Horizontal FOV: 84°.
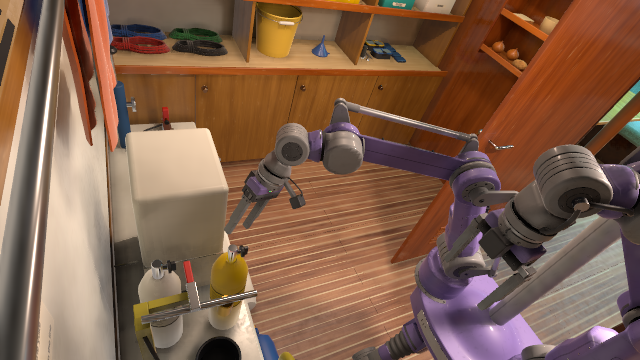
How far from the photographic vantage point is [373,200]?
2.574 metres

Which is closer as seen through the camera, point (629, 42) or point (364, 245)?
point (629, 42)

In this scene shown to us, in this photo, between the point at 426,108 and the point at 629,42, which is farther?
the point at 426,108

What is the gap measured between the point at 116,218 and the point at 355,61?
5.617ft

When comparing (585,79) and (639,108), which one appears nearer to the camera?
(585,79)

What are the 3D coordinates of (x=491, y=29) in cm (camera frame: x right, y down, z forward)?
(105.0, -92.2, 217.5)

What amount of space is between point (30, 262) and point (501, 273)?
264.9 centimetres

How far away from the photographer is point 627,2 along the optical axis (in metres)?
1.225

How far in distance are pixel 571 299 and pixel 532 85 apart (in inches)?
69.44

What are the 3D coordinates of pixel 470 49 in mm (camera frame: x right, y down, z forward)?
(1071, -928, 2527)

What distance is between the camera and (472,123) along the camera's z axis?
101.89 inches

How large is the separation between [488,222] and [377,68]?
2.115m

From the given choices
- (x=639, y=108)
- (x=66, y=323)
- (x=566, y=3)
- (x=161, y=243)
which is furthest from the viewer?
(x=639, y=108)

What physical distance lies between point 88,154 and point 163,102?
2.949 feet

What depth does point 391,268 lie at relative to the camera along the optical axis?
7.184 feet

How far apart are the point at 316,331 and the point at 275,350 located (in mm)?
271

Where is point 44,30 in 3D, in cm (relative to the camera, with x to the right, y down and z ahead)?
(-27.1, -14.7, 34.9)

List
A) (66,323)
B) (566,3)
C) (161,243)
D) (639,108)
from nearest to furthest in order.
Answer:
(66,323) < (161,243) < (566,3) < (639,108)

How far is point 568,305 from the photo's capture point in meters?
2.331

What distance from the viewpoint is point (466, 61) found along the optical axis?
101.14 inches

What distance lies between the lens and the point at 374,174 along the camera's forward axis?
9.129ft

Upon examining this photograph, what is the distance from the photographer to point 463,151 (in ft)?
2.657

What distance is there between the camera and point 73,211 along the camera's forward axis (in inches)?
30.86
